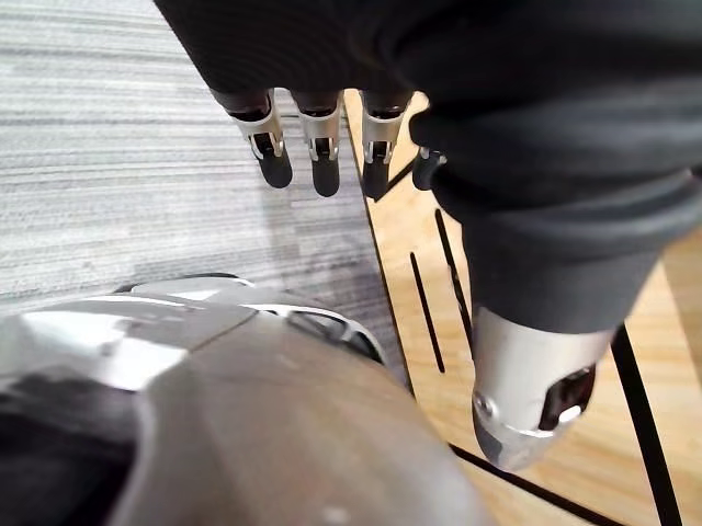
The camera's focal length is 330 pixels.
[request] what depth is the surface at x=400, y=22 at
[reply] Estimated at 5.3 centimetres.
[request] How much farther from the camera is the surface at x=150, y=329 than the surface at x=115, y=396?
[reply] 5.4 centimetres.
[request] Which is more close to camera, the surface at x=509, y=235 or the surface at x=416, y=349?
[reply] Going with the surface at x=509, y=235.
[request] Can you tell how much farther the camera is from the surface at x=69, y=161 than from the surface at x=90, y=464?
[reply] Around 45.9 centimetres, I think.
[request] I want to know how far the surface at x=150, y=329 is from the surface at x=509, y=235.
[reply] The distance is about 18.4 centimetres.
